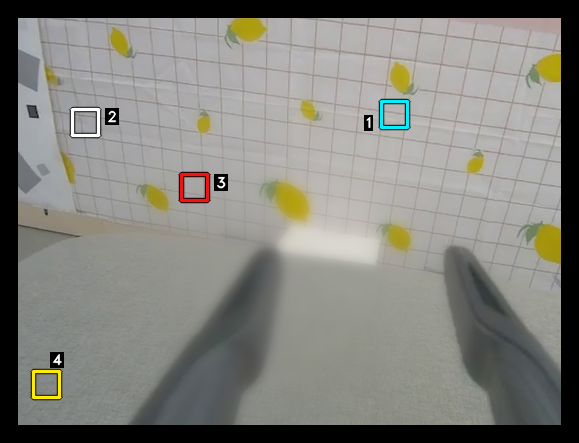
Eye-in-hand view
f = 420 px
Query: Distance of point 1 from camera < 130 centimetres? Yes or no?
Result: Yes
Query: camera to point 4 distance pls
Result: 27.3 centimetres
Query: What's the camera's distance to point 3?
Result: 94.5 centimetres
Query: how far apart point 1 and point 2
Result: 65.1 centimetres
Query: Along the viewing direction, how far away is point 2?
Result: 94.6 centimetres
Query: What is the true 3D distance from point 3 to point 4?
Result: 69.7 centimetres
